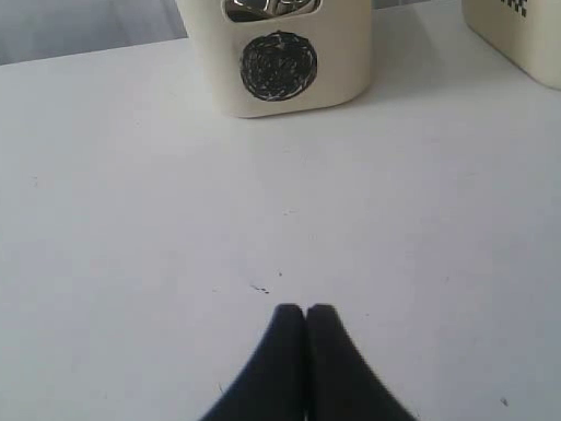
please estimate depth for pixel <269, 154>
0.46 metres
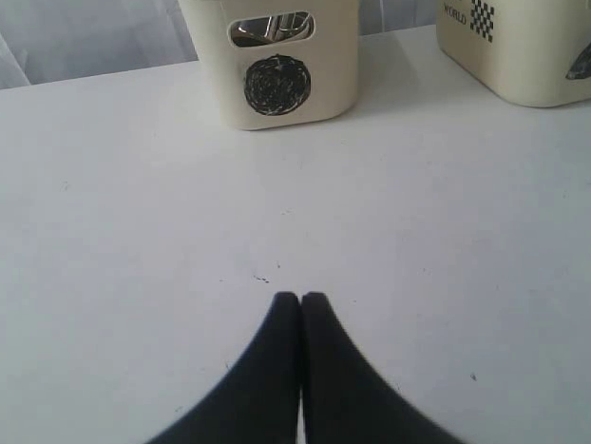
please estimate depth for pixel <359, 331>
0.29 metres
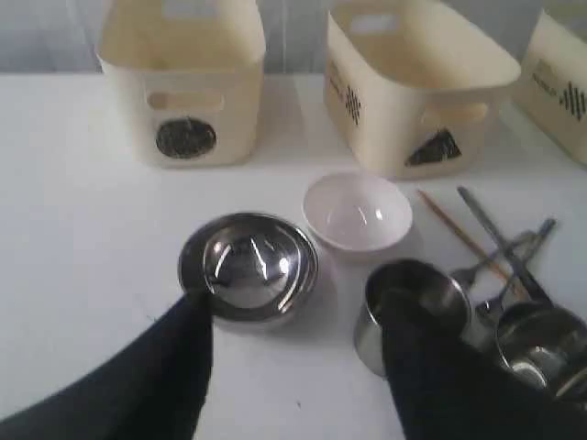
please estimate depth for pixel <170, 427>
0.08 metres
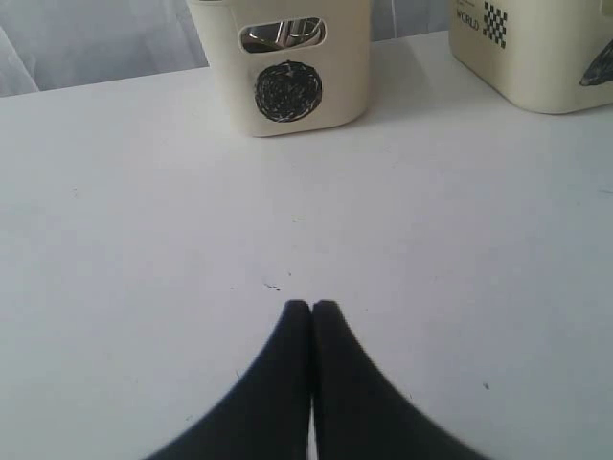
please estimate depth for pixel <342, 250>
0.35 metres
